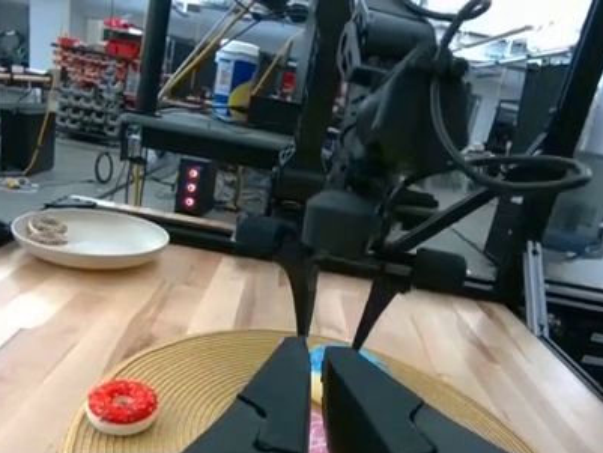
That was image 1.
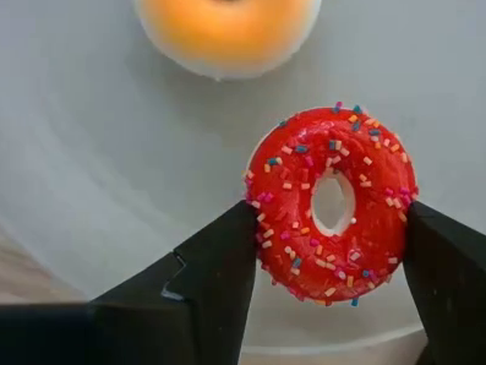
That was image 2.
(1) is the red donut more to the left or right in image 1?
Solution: left
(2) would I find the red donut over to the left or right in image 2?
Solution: right
